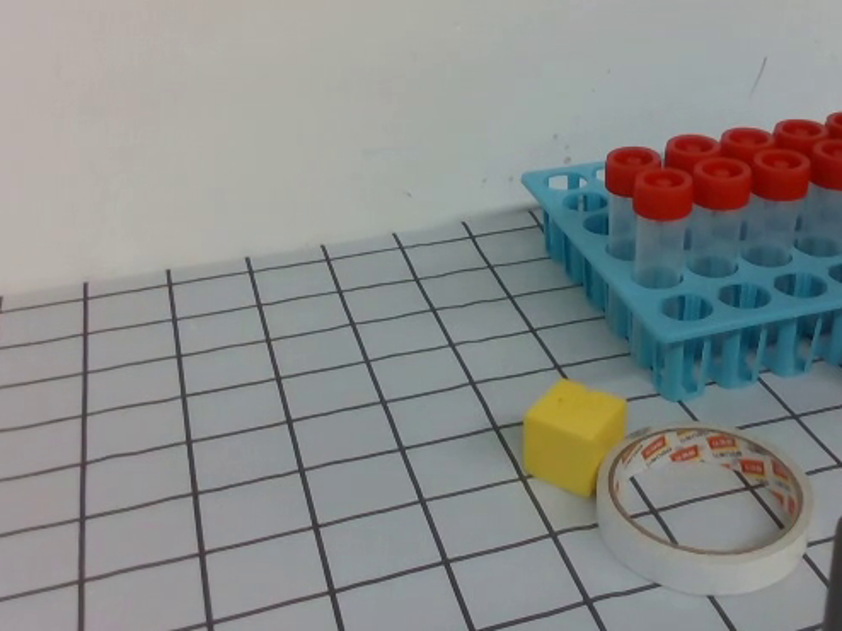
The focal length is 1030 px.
Question: Would taping a card over the right half of the image leave the red cap at <629, 161> mostly uncovered?
Answer: no

Question: Turn the image upside down: which of the tape roll or the red cap at <629, 161> would now appear lower?
Answer: the red cap

Question: Turned upside down by a half turn, would the image show the tape roll in its left half?
Answer: yes

